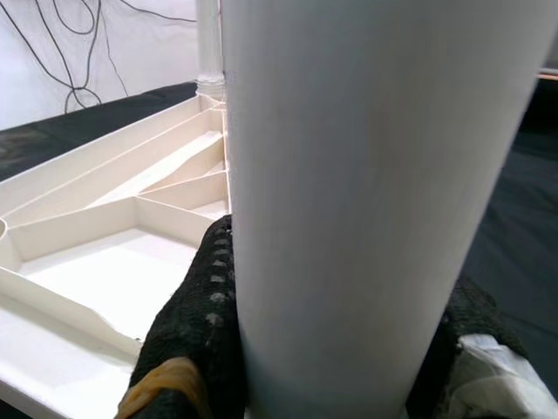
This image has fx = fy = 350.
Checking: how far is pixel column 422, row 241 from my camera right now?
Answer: 5.2 cm
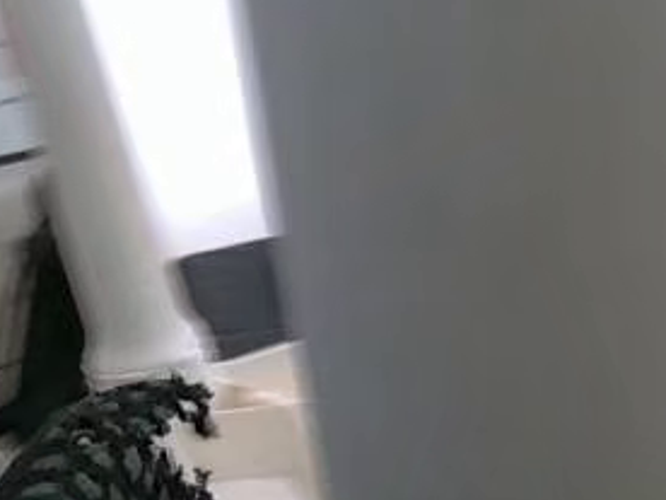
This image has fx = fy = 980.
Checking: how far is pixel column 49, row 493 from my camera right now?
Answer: 7.2 cm
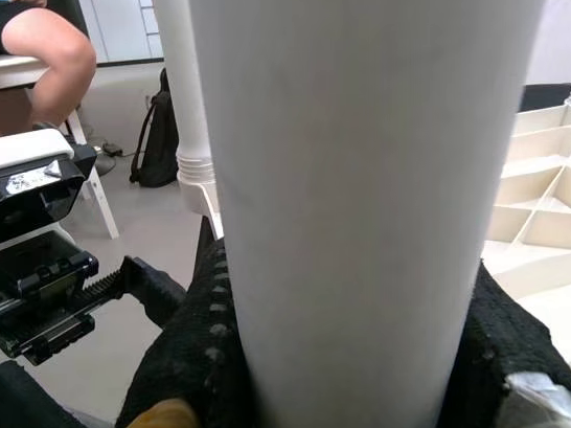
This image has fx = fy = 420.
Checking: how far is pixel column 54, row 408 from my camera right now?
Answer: 17.5 cm
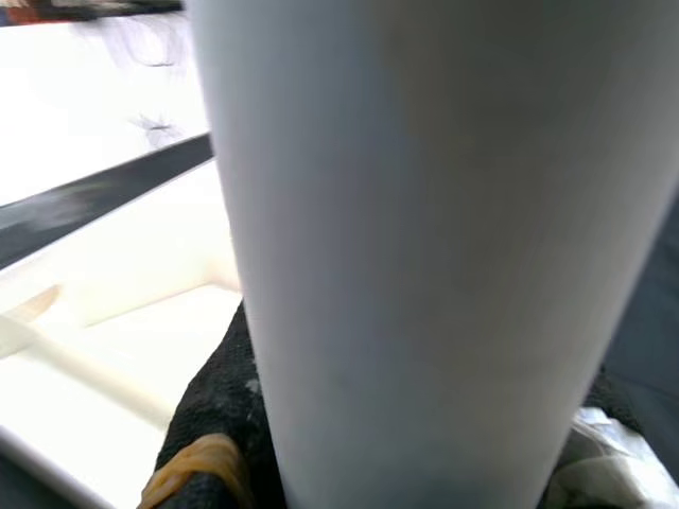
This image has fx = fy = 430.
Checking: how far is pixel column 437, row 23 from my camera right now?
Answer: 3.5 cm
